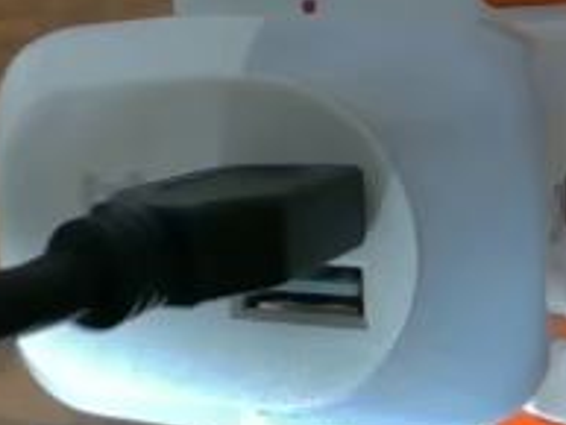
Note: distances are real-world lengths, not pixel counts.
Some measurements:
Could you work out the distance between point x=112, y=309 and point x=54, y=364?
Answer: around 5.8 centimetres
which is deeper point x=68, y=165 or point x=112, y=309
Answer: point x=68, y=165
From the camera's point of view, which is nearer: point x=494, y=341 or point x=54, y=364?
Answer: point x=494, y=341
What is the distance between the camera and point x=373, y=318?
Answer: around 10.0 centimetres
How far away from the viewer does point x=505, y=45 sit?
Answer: around 10.6 centimetres
